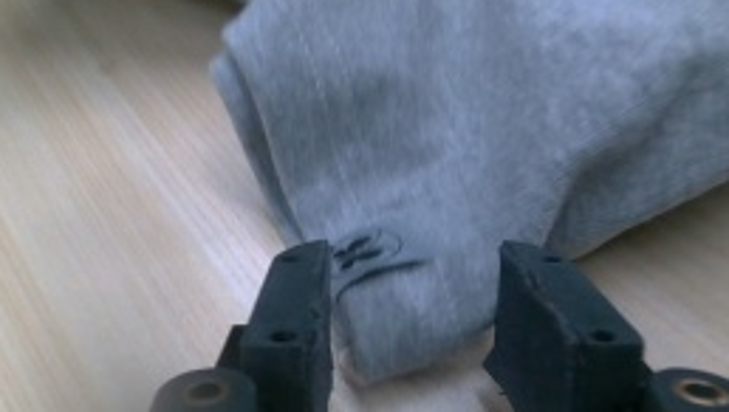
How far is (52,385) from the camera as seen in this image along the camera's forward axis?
4.70 inches

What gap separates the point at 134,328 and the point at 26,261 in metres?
0.034

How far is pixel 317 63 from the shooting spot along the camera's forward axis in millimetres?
110

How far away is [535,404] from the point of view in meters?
0.077

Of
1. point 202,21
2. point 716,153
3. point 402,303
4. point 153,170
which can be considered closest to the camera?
point 402,303

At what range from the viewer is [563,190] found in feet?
0.316

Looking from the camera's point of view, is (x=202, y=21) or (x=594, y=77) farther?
(x=202, y=21)

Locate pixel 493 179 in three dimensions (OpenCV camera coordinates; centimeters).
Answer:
(2.1, -0.4, 10.0)

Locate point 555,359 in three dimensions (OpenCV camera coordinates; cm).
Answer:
(2.3, 1.8, 7.2)

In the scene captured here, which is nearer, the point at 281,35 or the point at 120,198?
the point at 281,35

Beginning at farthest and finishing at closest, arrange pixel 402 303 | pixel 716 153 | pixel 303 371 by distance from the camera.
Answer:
pixel 716 153 → pixel 402 303 → pixel 303 371

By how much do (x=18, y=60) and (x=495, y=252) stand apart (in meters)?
0.153

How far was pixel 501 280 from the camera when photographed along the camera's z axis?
8.8 cm

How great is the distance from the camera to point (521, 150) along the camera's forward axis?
0.098 m

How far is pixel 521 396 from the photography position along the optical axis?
3.23 inches

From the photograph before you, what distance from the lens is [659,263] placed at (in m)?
0.126

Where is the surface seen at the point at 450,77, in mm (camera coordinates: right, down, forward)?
(15, -22, 109)

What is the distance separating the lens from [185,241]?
0.451 ft

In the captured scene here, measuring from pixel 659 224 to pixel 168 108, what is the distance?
0.122m

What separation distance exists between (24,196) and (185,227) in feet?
0.143

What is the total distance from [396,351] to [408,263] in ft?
0.045

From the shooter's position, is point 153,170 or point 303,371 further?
point 153,170

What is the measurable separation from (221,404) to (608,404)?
0.140ft
